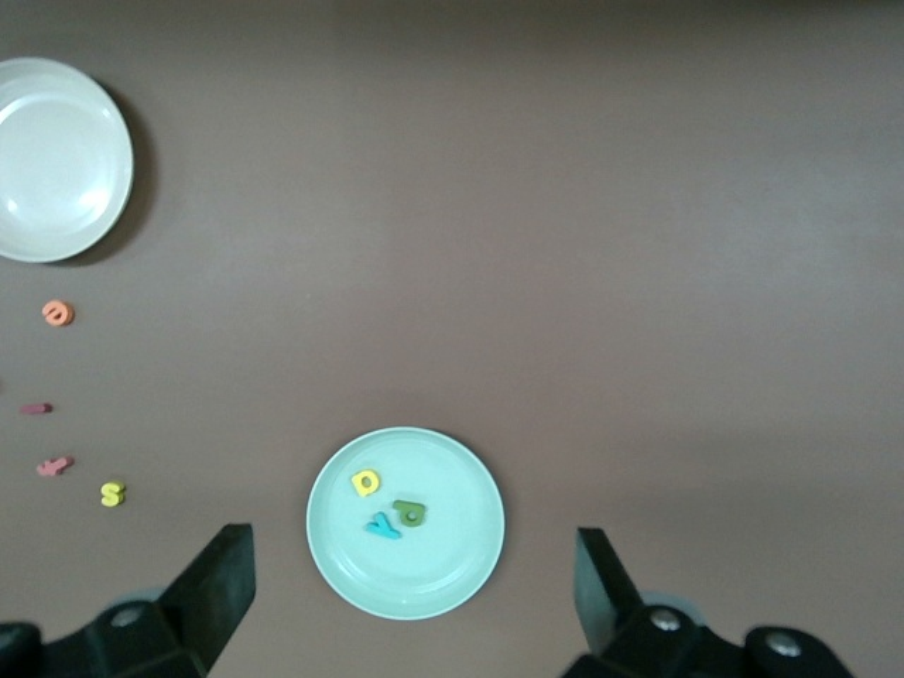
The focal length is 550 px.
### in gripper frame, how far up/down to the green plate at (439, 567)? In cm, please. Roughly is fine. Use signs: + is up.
-22

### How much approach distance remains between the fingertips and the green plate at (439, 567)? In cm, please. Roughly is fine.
38

